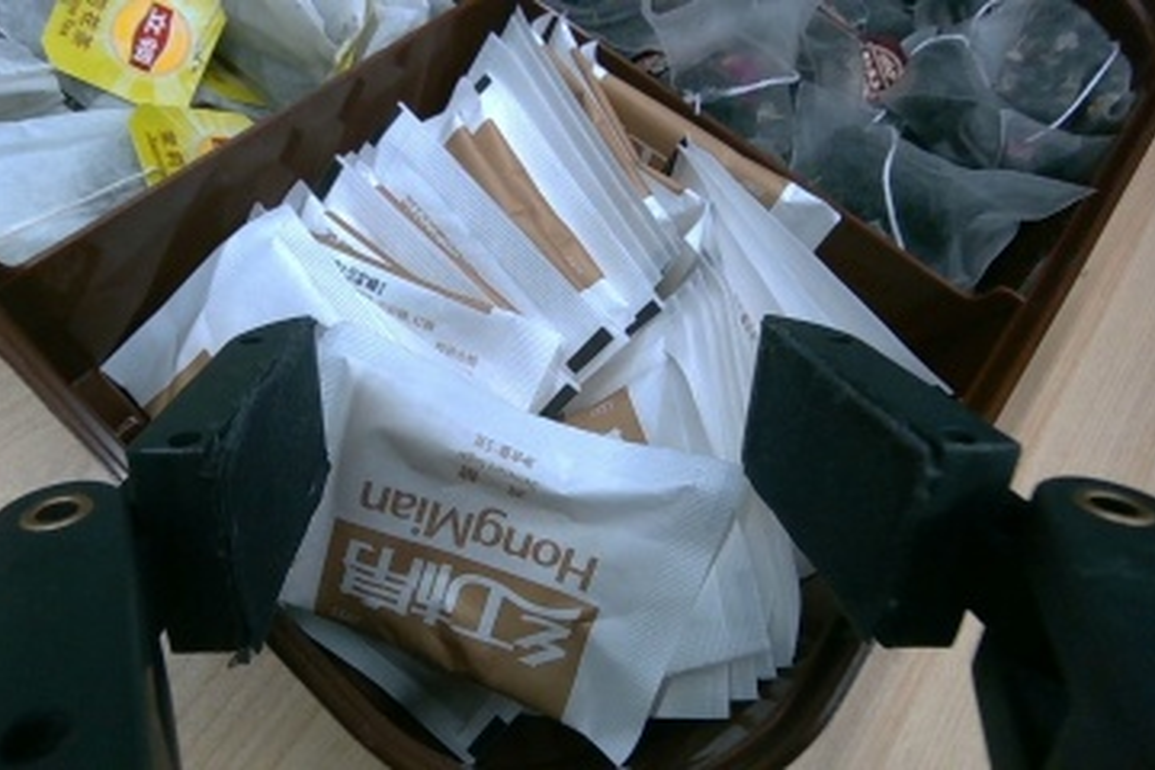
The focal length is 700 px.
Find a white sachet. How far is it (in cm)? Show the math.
Position in the image: (498, 518)
Edge pixels: (428, 655), (531, 417)
Apparent size = √((531 − 428)² + (655 − 417)²) = 259 px
True size ≈ 4.1 cm
Distance from the camera = focal length × true size ÷ apparent size = 700 × 4.1 ÷ 259 = 11.1 cm
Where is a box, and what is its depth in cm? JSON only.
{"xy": [56, 309], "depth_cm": 11.6}
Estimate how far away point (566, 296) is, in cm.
12.8
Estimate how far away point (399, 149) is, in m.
0.143
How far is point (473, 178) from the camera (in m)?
0.139
